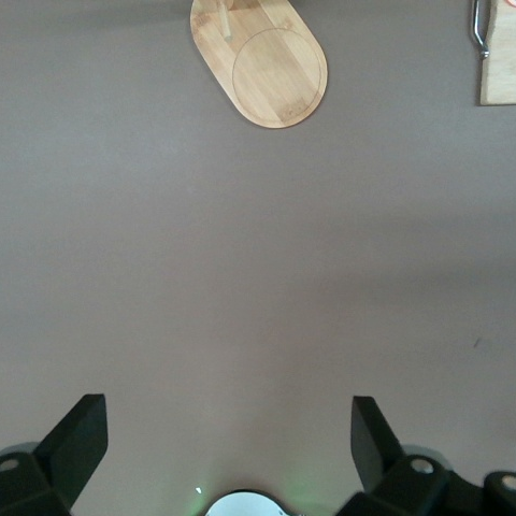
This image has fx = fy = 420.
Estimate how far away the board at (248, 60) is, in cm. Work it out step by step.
Physical size: about 13.6 cm
Edge pixels: (217, 81), (303, 24)
Size in the image = sqrt((303 - 217)^2 + (81 - 24)^2) = 103 px
Depth = focal length * physical size / size in the image = 420 * 13.6 / 103 = 55.5 cm
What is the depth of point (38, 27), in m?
0.570
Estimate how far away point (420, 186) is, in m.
0.598
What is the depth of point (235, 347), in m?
0.658
